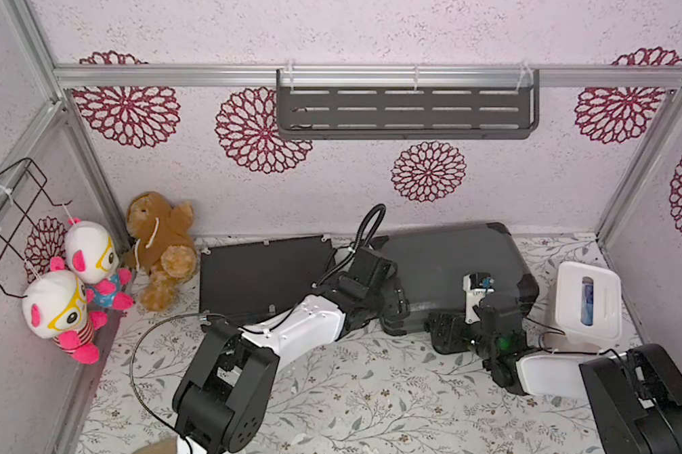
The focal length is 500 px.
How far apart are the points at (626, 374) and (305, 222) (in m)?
0.846
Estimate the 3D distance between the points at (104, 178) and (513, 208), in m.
0.956
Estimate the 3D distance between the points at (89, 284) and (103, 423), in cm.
26.1
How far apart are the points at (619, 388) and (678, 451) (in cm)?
7.5
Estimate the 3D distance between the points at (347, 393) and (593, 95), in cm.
76.7
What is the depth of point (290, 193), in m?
1.189
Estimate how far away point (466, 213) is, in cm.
123.7
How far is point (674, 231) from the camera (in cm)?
103.3
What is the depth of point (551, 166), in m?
1.136
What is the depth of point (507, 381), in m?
0.758
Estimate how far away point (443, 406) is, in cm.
95.8
